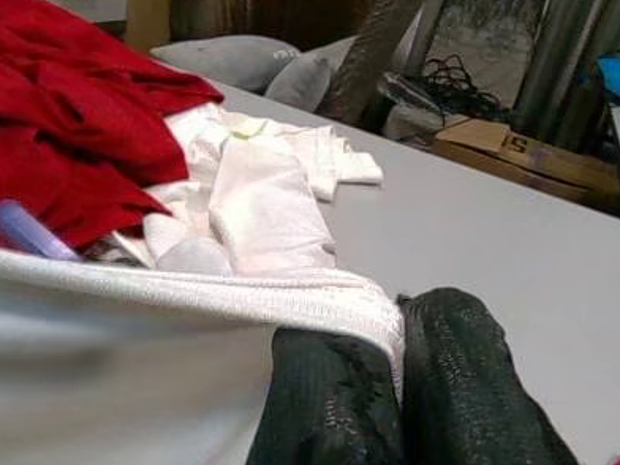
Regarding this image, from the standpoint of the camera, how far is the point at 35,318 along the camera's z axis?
0.371 feet

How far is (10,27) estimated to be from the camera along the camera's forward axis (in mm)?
543

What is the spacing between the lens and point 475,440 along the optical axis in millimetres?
60

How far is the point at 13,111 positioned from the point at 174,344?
356 mm

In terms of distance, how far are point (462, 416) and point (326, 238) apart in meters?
0.417

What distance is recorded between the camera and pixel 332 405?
0.209 ft

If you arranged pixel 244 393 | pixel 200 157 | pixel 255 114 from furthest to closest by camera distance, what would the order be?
pixel 255 114 > pixel 200 157 > pixel 244 393

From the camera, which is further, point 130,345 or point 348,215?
point 348,215

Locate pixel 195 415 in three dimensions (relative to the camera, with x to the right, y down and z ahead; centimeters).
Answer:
(-1.9, 3.1, 10.4)

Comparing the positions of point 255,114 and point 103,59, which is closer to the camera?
point 103,59

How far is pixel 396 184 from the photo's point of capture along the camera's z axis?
0.657 metres

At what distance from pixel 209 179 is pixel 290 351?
1.501 feet

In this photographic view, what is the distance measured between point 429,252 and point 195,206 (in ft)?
0.638

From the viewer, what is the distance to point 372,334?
78 millimetres

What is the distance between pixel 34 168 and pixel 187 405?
0.340 m

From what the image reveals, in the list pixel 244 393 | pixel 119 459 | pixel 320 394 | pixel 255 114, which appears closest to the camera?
pixel 320 394

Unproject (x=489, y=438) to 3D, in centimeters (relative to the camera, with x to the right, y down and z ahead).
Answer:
(1.7, 2.0, 6.0)

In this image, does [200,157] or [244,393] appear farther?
[200,157]

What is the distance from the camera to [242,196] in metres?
0.491

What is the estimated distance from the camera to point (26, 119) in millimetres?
404

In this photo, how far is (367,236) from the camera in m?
0.532

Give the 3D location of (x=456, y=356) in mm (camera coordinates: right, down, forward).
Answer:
(17, 14, 71)
